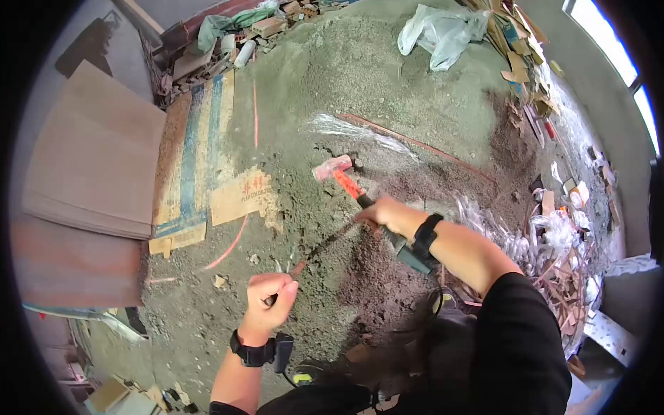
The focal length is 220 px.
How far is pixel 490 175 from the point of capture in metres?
0.643

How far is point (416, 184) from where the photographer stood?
0.616 meters

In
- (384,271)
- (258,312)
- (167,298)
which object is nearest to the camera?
(258,312)

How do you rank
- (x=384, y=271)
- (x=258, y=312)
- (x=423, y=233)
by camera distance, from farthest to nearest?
1. (x=384, y=271)
2. (x=423, y=233)
3. (x=258, y=312)

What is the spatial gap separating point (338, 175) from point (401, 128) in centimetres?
33.5

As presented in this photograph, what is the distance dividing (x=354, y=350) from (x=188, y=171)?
3.302 ft

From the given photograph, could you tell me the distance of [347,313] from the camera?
57.3cm

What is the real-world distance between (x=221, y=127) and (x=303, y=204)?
23.68 inches

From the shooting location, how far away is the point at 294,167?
2.319ft

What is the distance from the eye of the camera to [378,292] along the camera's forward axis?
0.564 meters

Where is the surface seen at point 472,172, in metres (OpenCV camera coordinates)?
(0.506, -0.128, 0.651)

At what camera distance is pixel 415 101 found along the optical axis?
0.684m

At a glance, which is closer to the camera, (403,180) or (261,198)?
(403,180)

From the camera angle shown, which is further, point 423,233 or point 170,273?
point 170,273

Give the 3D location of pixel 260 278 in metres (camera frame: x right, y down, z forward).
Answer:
(-0.091, 0.088, 0.250)

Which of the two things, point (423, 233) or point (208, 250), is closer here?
point (423, 233)

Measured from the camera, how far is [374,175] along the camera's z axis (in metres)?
0.616

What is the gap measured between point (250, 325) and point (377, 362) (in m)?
0.515

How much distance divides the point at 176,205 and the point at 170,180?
154 mm

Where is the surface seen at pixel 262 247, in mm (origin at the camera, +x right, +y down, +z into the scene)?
(-233, 132, 682)

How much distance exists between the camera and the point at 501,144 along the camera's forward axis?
63.6cm

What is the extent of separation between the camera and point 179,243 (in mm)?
736

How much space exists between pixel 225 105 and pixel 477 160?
45.35 inches
